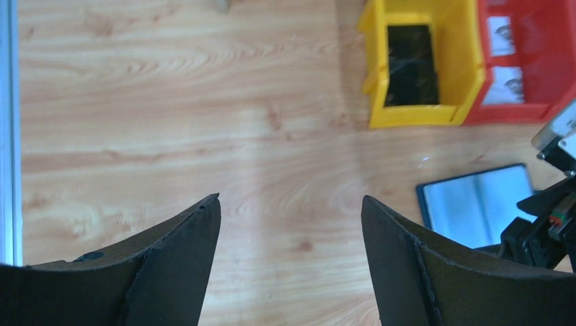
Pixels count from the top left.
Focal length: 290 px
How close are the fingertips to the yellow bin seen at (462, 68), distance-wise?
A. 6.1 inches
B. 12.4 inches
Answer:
B
